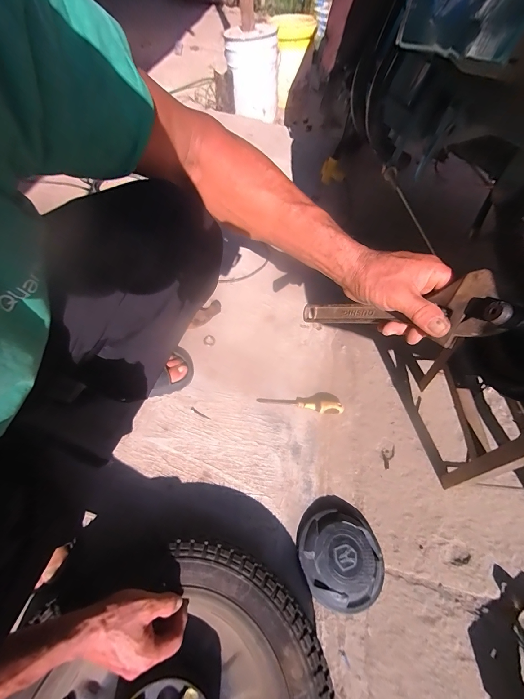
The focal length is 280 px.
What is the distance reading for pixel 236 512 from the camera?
0.52 m

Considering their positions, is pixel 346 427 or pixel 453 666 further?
pixel 346 427

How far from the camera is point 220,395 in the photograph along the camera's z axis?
65.1 cm

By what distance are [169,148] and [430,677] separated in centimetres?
84.4

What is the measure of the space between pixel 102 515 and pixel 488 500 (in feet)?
2.56

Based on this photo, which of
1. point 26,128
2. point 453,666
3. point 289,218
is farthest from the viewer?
point 453,666

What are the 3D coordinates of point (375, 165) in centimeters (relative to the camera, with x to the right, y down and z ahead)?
(57.4, -91.7, 154.1)

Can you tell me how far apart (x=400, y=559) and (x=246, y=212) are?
2.192ft

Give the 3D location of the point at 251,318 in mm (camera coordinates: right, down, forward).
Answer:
(-32, -84, 833)

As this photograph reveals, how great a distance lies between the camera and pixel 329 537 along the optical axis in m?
0.51

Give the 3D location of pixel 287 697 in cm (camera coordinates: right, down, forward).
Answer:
(3.3, 46.5, 33.8)

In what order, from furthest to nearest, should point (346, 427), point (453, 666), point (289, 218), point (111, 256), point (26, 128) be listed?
1. point (346, 427)
2. point (453, 666)
3. point (289, 218)
4. point (111, 256)
5. point (26, 128)

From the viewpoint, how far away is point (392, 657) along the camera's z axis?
442 millimetres

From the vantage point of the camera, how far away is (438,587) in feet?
1.63

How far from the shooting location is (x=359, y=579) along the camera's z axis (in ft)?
1.56

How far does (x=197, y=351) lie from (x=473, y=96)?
679 mm

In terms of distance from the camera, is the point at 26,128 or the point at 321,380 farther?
the point at 321,380

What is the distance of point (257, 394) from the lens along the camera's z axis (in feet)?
2.22

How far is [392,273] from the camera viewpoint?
308mm

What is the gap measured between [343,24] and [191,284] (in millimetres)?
1389

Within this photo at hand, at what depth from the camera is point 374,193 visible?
5.436 feet

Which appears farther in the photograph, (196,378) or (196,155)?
(196,378)

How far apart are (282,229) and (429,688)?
2.436ft
